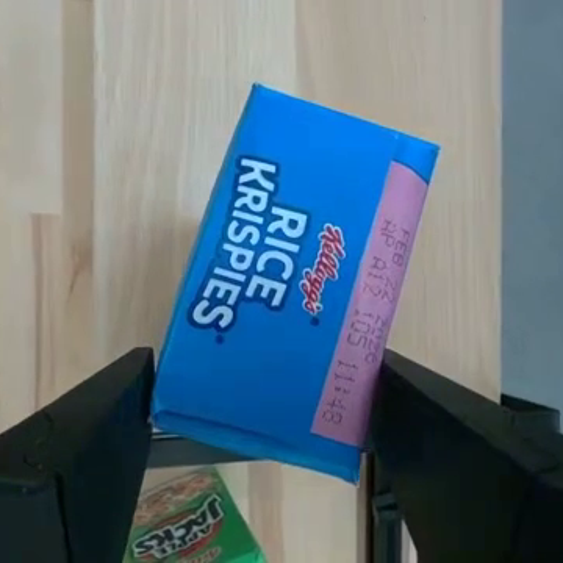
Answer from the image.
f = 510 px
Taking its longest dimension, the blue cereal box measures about 3 in.
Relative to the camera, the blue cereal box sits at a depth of 4 in.
